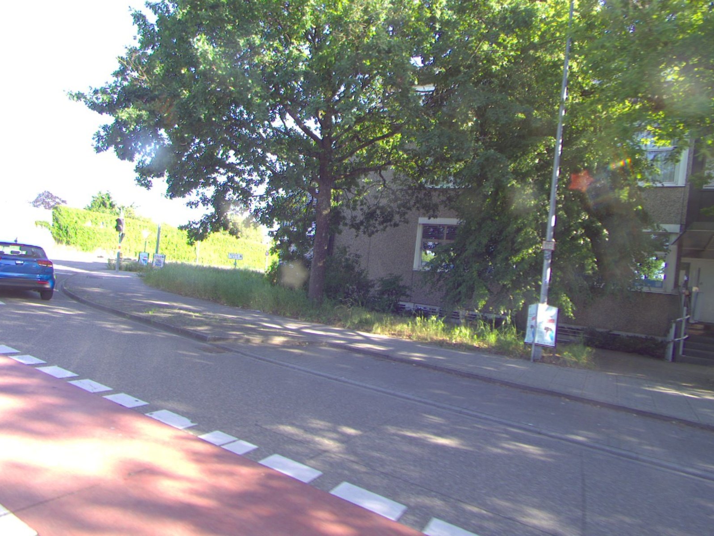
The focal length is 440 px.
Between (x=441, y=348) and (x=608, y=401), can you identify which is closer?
(x=608, y=401)

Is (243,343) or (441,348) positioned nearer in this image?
(243,343)

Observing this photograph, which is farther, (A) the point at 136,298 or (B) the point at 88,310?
(A) the point at 136,298

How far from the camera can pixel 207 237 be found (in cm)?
1649

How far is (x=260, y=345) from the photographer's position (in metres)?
8.67

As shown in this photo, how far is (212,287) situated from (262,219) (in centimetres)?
457

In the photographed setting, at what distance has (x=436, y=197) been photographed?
2065 centimetres

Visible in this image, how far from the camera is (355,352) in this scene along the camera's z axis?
9081mm

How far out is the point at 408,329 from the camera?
454 inches

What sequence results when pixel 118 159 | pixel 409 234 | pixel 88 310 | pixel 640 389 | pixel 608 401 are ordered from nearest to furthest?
pixel 608 401 → pixel 640 389 → pixel 88 310 → pixel 118 159 → pixel 409 234

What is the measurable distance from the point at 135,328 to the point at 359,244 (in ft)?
47.2

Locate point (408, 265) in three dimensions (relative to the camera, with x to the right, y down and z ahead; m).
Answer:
(2.47, -0.11, 21.08)

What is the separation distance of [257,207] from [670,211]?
15216 mm

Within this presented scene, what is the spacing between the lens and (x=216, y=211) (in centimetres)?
1594

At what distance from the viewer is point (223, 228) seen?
1697 centimetres

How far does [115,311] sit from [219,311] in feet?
8.86

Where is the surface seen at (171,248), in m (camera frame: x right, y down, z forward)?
(-30.66, -3.09, 71.97)

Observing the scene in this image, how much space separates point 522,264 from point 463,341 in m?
2.43

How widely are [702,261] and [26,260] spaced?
21311 mm

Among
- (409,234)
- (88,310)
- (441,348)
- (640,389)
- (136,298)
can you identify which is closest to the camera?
(640,389)

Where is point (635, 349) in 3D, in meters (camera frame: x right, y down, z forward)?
(9.25, 2.61, 14.86)

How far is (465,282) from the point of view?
40.8 ft

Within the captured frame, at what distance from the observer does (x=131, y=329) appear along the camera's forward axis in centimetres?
899
